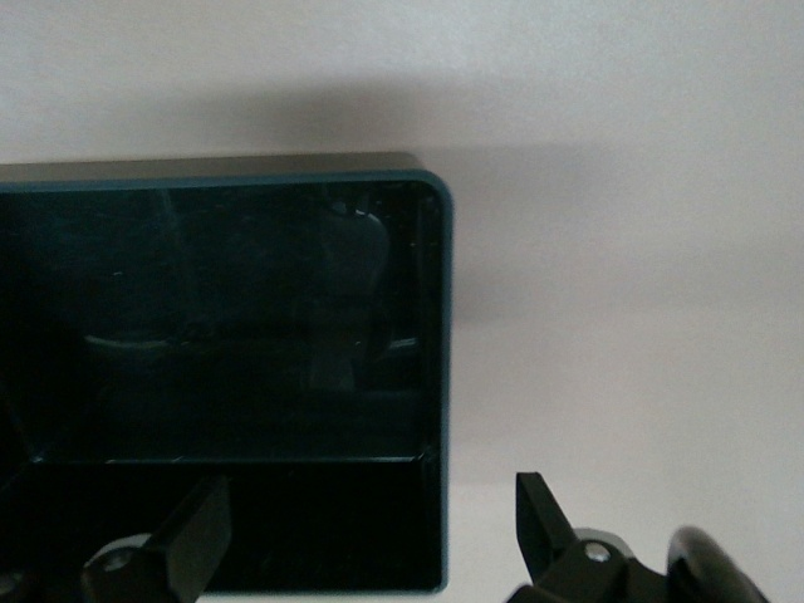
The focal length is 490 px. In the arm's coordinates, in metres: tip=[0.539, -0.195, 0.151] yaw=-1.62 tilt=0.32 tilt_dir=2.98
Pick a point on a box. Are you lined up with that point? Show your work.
Box: at (235, 319)
Where the gripper would land: (394, 290)
Gap right in the image: about -0.105 m
Gap up in the image: about -0.020 m
Image right, in the arm's axes = (cos(yaw), sin(yaw)) = (cos(-1.62), sin(-1.62)) = (-0.049, -0.999)
Image up, in the arm's axes = (-sin(yaw), cos(yaw)) = (0.999, -0.049)
Move = gap right * image right + gap up * image up = -0.105 * (-0.049, -0.999) + (-0.020) * (0.999, -0.049) = (-0.015, 0.106) m
New position = tip + move = (0.539, -0.195) + (-0.015, 0.106) = (0.524, -0.089) m
Distance to move = sqrt((-0.015)^2 + 0.106^2) = 0.107 m
Lined up (within 0.02 m)? 0.107 >= 0.02, so no
